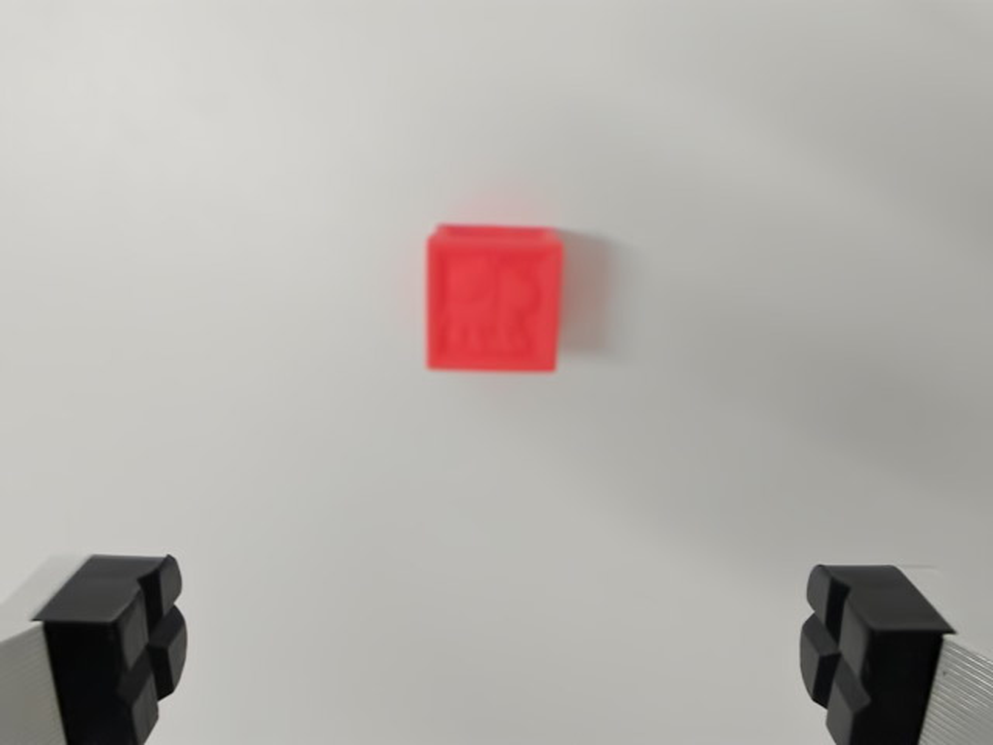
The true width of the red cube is 0.05 m.
